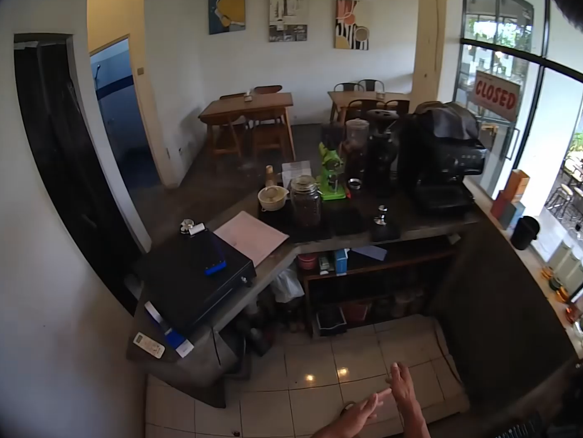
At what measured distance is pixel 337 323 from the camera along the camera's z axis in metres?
1.342

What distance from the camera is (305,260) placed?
105.2 cm

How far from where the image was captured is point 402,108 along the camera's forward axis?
2.536 metres

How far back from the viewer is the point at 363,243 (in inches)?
38.06

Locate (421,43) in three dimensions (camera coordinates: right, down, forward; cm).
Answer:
(74.2, -106.6, 111.7)

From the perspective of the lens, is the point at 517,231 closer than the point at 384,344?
Yes

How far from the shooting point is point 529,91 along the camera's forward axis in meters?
0.982

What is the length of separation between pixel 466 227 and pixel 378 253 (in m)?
0.449

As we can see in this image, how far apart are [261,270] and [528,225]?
1117mm

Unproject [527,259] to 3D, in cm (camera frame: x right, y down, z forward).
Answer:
(93.9, 17.6, 68.6)

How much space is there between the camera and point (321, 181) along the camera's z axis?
1.199m

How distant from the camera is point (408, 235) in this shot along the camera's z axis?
974mm

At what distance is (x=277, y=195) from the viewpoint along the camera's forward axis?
3.666ft

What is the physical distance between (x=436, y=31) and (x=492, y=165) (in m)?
1.334

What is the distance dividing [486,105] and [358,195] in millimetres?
861

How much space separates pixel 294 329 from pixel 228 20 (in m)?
3.907

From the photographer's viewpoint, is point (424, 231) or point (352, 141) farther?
point (352, 141)

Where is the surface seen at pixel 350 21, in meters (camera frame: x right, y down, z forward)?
(0.749, -2.896, 2.836)

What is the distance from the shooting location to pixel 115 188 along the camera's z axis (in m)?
1.710

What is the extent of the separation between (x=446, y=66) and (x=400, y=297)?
1.387 meters
